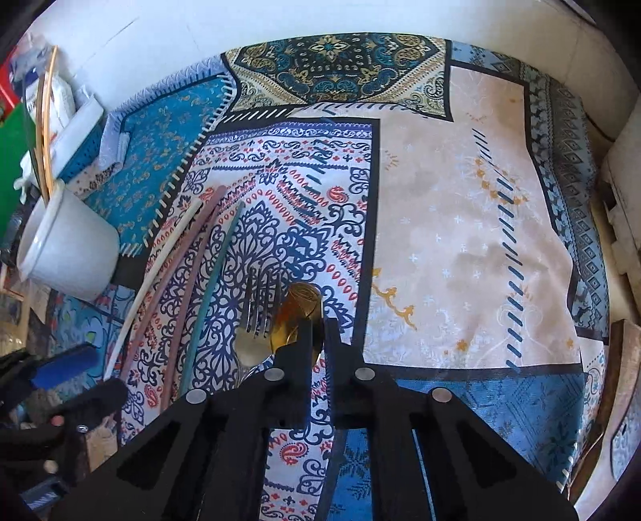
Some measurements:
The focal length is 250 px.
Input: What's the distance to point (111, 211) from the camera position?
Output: approximately 210 mm
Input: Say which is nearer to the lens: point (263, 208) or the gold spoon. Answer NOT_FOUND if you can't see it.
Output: the gold spoon
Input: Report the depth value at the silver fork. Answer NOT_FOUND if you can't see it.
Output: approximately 142 mm
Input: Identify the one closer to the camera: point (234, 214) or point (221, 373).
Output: point (221, 373)
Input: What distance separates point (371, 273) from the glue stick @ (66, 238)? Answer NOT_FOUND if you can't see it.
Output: NOT_FOUND
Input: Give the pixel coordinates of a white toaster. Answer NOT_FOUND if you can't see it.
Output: NOT_FOUND
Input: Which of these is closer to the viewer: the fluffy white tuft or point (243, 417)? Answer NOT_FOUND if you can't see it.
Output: NOT_FOUND
